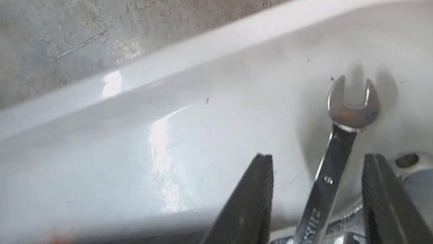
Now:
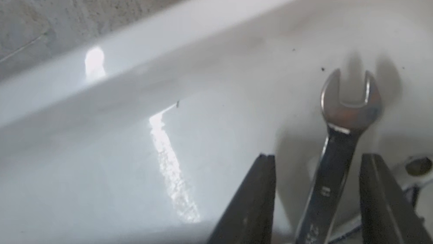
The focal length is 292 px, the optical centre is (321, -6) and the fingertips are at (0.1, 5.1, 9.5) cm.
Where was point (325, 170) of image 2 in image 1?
[328, 161]
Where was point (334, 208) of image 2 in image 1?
[334, 193]
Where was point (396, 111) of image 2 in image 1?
[392, 115]
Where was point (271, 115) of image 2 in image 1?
[284, 113]
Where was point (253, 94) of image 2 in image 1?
[271, 95]
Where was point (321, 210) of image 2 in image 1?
[323, 195]
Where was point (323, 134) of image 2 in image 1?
[328, 131]
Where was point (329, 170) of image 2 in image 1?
[331, 162]
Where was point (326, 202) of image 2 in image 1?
[328, 189]
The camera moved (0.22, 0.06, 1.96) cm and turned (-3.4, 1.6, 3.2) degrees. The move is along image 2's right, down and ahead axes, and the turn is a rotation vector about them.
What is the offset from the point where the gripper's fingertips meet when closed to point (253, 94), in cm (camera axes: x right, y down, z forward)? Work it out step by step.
Match in image 1: (271, 95)
Lens distortion: small
Without the rotation = (271, 95) rotated by (3.4, -1.6, -3.2) degrees = (269, 79)
Shift in x = 269 − 253 = 16 px
Pixels from centre = 269 − 321 = -52 px
Depth = (focal length × move right − pixels from centre × move ahead) ÷ shift = (292 × 0.22 − (-52) × 1.96) ÷ 16 = (64.24 − (-101.92)) ÷ 16 = 166.16 ÷ 16 = 10.4 cm
Right of the camera ≈ -2.4 cm
Down from the camera ≈ 3.3 cm
From the fingertips = (right, down, depth) − fingertips = (-2.4, 3.3, 10.4) − (0.1, 5.1, 9.5) = (-2.5, -1.8, 0.9) cm
Would the fingertips close on that exact spot? no
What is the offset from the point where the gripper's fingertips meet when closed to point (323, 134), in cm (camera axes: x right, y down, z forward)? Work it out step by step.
Match in image 1: (328, 131)
Lens distortion: small, but non-square pixels can throw off triangulation
Estimated depth ≈ 10.6 cm
Right of the camera ≈ 0.1 cm
Down from the camera ≈ 4.8 cm
From the fingertips = (right, down, depth) − fingertips = (0.1, 4.8, 10.6) − (0.1, 5.1, 9.5) = (0.0, -0.3, 1.1) cm
Would the fingertips close on that exact spot? maybe
